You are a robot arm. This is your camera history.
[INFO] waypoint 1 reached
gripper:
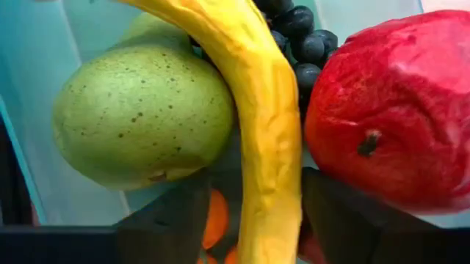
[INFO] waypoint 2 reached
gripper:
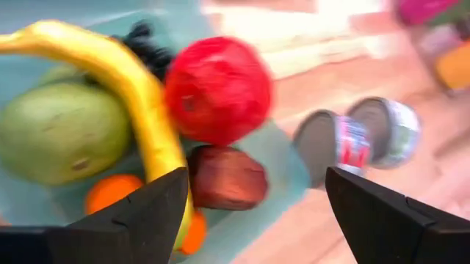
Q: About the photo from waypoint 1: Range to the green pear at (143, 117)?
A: 8.3 cm.
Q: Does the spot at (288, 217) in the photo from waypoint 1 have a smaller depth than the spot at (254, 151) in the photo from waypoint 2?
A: Yep.
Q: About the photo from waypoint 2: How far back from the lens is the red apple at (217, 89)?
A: 15.3 cm.
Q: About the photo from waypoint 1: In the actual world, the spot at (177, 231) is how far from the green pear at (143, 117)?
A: 4.2 cm.
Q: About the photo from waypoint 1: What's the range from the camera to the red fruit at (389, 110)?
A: 7.6 cm.
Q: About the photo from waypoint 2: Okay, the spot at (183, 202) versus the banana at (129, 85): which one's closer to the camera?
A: The spot at (183, 202).
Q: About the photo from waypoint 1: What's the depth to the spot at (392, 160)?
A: 7.8 cm.
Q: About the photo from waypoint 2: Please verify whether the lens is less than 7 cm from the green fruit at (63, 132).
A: Nope.
